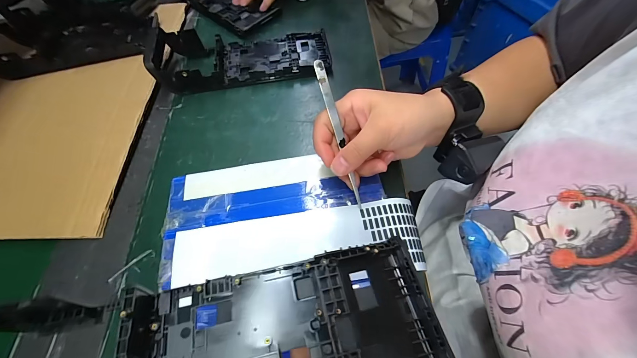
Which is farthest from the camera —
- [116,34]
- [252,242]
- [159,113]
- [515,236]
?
[116,34]

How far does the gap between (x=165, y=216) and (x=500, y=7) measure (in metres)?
1.295

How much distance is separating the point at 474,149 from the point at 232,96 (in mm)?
280

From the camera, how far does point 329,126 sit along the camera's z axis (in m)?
0.241

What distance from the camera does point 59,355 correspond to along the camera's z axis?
221mm

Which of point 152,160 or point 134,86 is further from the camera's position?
point 134,86

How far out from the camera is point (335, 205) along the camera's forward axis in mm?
257

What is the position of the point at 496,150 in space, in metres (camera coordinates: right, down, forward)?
(0.167, -0.027, 0.258)

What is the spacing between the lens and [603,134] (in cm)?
17.0

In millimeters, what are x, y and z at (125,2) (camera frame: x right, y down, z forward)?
(-301, -277, 430)

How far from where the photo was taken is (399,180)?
0.274m

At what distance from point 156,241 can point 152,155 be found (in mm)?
104

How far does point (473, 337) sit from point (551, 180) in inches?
6.71

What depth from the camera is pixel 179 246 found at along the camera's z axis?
24.5 centimetres

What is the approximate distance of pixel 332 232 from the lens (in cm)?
24.3

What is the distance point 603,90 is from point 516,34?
1108 mm

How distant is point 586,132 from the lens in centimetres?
17.7

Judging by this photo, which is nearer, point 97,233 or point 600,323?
point 600,323

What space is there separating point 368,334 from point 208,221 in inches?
6.96

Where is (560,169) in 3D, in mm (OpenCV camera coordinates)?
(162, -6, 184)

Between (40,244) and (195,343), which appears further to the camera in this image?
(40,244)

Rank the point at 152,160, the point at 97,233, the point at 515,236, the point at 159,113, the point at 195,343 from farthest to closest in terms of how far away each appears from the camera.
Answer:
1. the point at 159,113
2. the point at 152,160
3. the point at 97,233
4. the point at 515,236
5. the point at 195,343

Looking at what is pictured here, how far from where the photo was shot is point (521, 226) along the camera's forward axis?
19.6 centimetres
